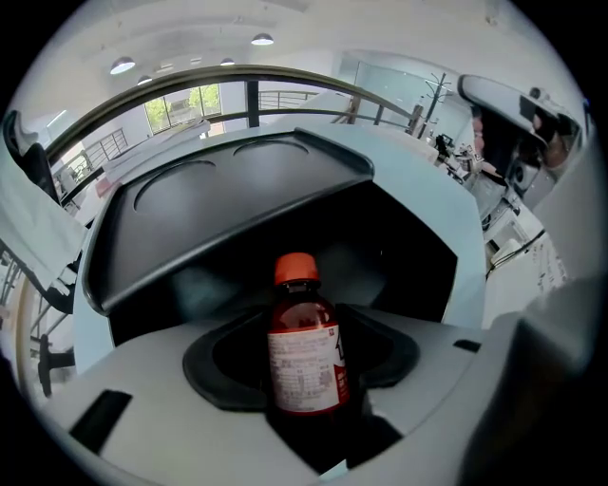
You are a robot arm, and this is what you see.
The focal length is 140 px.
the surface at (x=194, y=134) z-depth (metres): 0.25
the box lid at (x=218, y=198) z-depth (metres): 0.09
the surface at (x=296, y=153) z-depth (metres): 0.14
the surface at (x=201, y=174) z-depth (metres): 0.11
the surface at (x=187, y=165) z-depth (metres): 0.12
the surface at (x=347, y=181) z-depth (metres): 0.12
